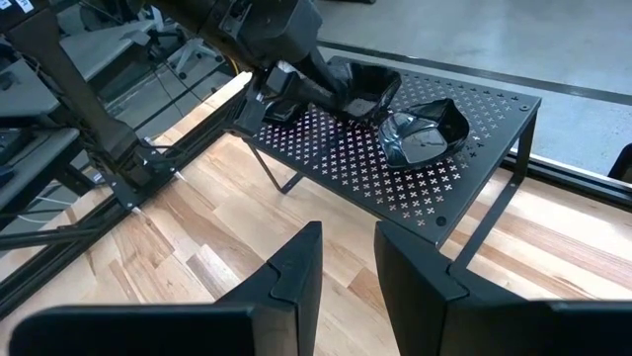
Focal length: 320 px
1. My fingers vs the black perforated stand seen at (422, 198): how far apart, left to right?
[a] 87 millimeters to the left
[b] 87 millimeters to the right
b
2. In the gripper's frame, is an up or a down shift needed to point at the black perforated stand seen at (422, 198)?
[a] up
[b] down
b
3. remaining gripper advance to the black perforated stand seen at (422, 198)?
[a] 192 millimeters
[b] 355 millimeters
a
